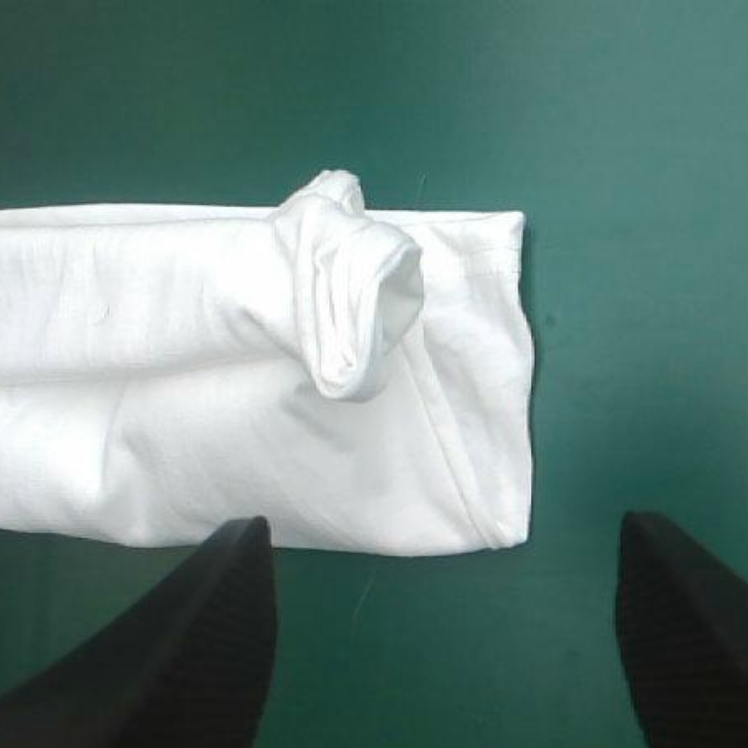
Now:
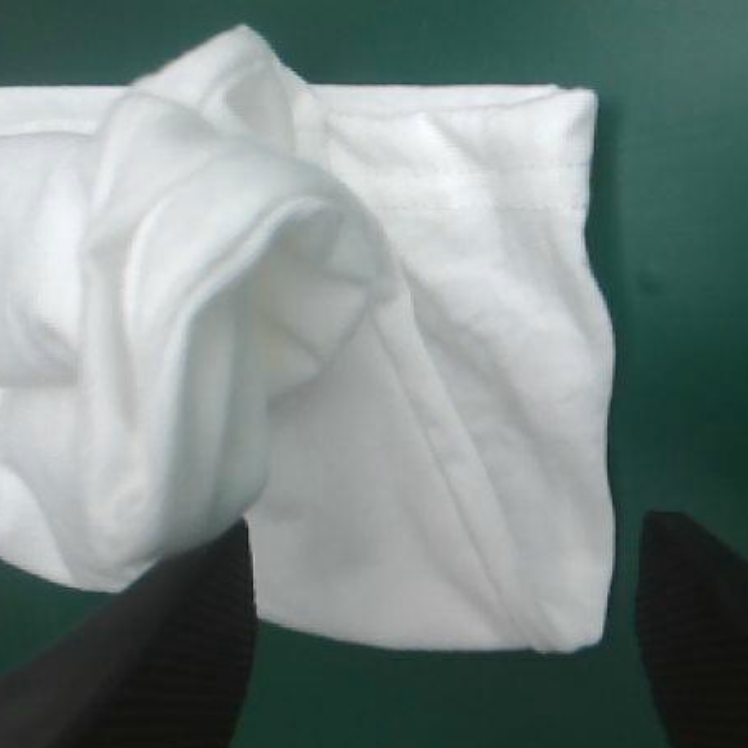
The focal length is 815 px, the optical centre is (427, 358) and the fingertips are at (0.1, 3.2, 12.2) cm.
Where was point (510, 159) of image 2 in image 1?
[478, 246]
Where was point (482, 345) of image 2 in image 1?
[455, 356]
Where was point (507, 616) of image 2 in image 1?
[473, 526]
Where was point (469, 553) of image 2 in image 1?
[450, 484]
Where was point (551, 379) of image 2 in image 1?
[497, 374]
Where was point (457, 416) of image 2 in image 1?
[444, 397]
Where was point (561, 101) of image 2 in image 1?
[506, 216]
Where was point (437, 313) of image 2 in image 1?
[430, 333]
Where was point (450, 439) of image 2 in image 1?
[442, 410]
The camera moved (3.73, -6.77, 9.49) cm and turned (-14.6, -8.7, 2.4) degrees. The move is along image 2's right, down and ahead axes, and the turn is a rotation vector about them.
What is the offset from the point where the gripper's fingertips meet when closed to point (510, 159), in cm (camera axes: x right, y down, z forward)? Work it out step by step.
Same point in image 1: (478, 246)
Lens distortion: small
With the camera's turn undone = (478, 246) rotated by (14.6, 8.7, -2.4) degrees = (604, 11)
Shift in y = 11 - 159 = -148 px
Pixels from centre = 11 - 358 = -347 px
Depth = (focal length · move down - pixels from centre · move ahead) / shift = (815 · (-6.77) - (-347) · 9.49) / (-148) = (-5517.55 - (-3293.03)) / (-148) = -2224.52 / (-148) = 15.0 cm
Right of the camera = (x - centre x) · depth / focal length = (510 - 427) · 15.0 / 815 = 1.5 cm
Down from the camera = (y - centre y) · depth / focal length = (159 - 358) · 15.0 / 815 = -3.7 cm
From the fingertips = (right, down, depth) - fingertips = (1.5, -3.7, 15.0) - (0.1, 3.2, 12.2) = (1.4, -6.9, 2.8) cm
Would the fingertips close on that exact spot? no
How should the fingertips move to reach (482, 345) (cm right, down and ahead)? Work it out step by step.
Same point in image 1: (455, 356)
Lens distortion: small
With the camera's turn undone = (455, 356) rotated by (14.6, 8.7, -2.4) degrees = (580, 137)
Shift in y = 137 - 345 = -208 px
Pixels from centre = 137 - 358 = -221 px
Depth = (focal length · move down - pixels from centre · move ahead) / shift = (815 · (-6.77) - (-221) · 9.49) / (-208) = (-5517.55 - (-2097.29)) / (-208) = -3420.26 / (-208) = 16.4 cm
Right of the camera = (x - centre x) · depth / focal length = (482 - 427) · 16.4 / 815 = 1.1 cm
Down from the camera = (y - centre y) · depth / focal length = (345 - 358) · 16.4 / 815 = -0.3 cm
From the fingertips = (right, down, depth) - fingertips = (1.1, -0.3, 16.4) - (0.1, 3.2, 12.2) = (1.0, -3.5, 4.2) cm
Would the fingertips close on that exact spot? no
